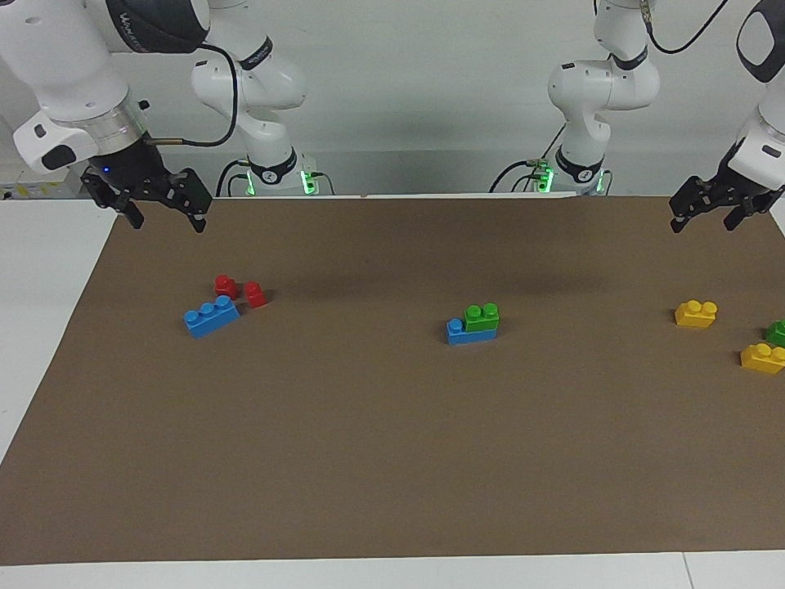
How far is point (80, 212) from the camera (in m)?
1.189
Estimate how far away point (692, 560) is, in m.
0.785
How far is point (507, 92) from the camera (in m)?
1.725
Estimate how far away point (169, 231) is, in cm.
116.5
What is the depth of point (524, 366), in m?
0.981
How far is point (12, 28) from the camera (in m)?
0.439
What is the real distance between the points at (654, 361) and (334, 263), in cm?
69.9
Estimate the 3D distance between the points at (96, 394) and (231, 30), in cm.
74.1
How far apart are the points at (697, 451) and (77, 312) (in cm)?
122.9
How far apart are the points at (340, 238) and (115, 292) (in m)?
0.485
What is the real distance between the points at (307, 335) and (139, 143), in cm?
50.6
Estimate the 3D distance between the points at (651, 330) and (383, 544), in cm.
65.7
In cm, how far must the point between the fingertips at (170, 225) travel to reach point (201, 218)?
6.0
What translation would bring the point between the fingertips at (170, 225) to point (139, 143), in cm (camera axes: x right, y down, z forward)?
3.6, -7.6, -13.8
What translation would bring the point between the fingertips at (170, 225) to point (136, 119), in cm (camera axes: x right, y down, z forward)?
4.6, -9.7, -16.0
